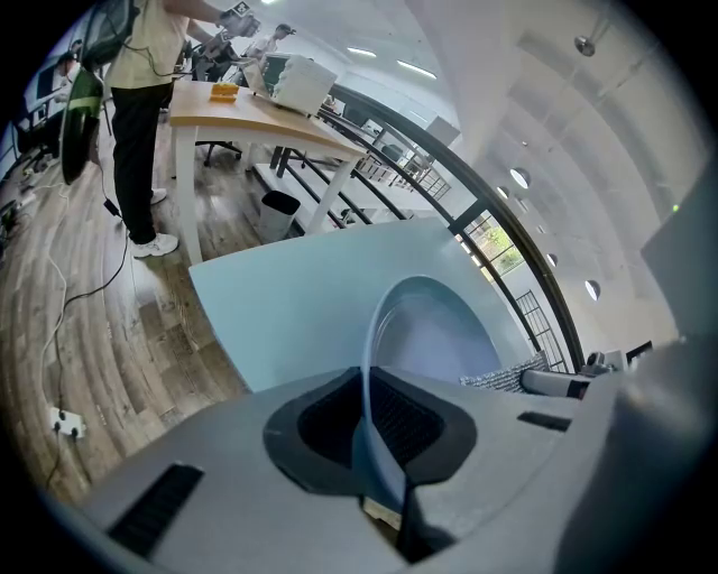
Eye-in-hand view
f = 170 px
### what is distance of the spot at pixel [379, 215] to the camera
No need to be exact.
The spot at pixel [379, 215] sits about 134 inches away.

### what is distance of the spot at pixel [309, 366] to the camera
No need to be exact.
The spot at pixel [309, 366] sits about 4 inches away.

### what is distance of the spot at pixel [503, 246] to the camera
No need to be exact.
The spot at pixel [503, 246] sits about 195 inches away.

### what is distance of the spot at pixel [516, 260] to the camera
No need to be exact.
The spot at pixel [516, 260] sits about 192 inches away.

